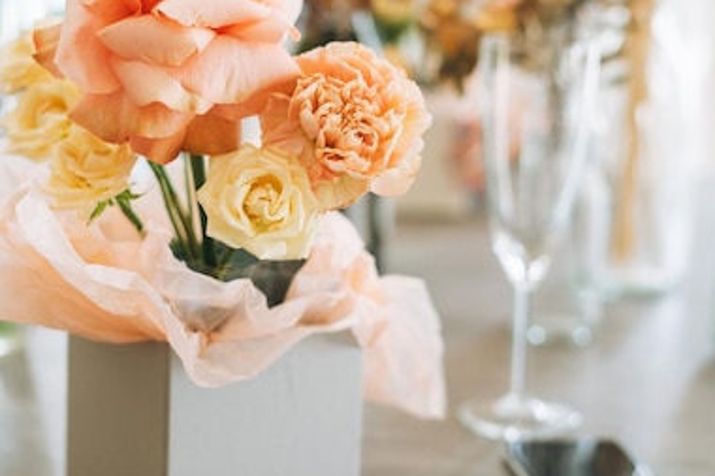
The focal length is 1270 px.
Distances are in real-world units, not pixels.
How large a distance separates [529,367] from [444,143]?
0.55 metres

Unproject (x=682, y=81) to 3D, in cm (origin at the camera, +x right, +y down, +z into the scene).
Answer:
(33, -16, 131)

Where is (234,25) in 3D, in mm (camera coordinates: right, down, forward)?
(-53, -92, 549)

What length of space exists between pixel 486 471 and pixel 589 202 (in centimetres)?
48

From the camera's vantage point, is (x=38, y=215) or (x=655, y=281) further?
(x=655, y=281)

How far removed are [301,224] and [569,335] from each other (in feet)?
1.98

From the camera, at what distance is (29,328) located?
0.99 metres

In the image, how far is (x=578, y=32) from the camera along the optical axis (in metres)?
0.86

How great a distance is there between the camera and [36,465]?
0.77 meters

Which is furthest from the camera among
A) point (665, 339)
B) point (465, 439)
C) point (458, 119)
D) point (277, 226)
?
point (458, 119)

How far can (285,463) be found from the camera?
66cm

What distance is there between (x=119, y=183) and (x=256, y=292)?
9 centimetres

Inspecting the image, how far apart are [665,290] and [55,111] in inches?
32.0

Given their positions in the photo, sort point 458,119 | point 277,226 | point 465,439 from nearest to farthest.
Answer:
point 277,226 → point 465,439 → point 458,119

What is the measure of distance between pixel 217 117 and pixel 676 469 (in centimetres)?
41

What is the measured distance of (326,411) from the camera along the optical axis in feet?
2.21

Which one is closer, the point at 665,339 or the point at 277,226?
the point at 277,226

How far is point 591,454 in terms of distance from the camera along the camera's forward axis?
81 cm

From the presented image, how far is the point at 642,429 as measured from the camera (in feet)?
2.92

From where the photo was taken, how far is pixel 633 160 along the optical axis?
4.10 ft

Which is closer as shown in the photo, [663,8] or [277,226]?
[277,226]

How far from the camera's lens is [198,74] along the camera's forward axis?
539 mm

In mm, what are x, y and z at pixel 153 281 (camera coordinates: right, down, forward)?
(-98, 21, 613)
